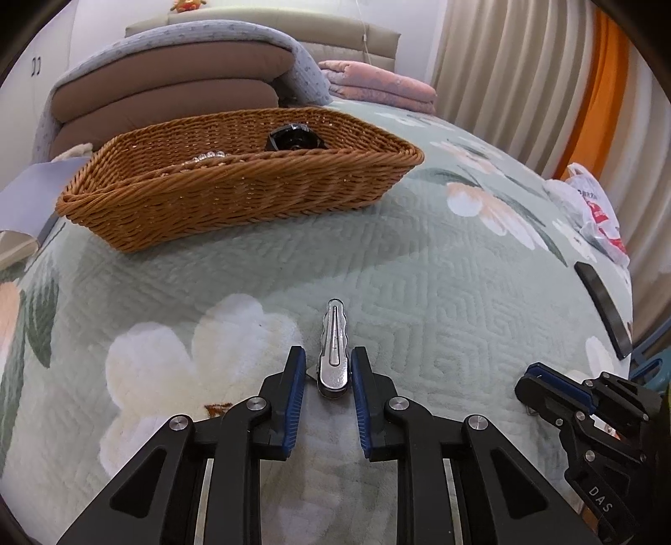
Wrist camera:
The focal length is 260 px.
Q: Give your best guess for how wide the hair clip is. I need it in inches.
A: 0.5
Q: Tell me how far into the scene the bed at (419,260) sits, measured from the camera. I need it in inches.
A: 7.5
Q: distance between the bed and the wicker basket at (235,197) (inches)?
A: 5.5
Q: What is the distance between the camera and the wicker basket (inches)?
A: 6.2
